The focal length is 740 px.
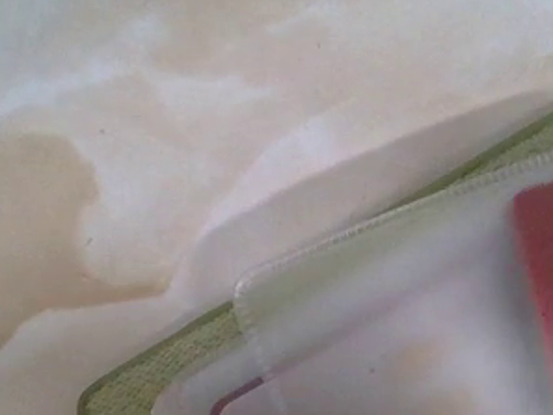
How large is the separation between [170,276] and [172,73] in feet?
0.090

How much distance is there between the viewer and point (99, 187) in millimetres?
97

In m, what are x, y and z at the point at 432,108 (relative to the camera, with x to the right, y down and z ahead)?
(0.022, -0.014, 0.108)

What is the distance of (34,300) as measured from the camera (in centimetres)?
9.3

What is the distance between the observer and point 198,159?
0.329 feet

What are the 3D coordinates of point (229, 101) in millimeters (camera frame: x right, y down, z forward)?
(-6, -14, 102)

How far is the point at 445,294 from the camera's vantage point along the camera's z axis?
10.3cm

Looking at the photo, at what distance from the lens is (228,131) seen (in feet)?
0.333

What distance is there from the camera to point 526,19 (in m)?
0.114

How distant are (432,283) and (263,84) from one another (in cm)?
3.6

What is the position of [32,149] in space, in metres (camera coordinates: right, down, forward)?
(-0.032, -0.007, 0.096)

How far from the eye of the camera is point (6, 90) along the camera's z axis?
3.80 inches

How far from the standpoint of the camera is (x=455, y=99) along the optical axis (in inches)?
4.30

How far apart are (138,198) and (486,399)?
55 mm

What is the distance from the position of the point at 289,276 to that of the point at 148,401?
2.5 cm

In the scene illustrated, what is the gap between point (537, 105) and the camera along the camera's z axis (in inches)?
4.40

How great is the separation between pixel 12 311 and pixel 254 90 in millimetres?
44
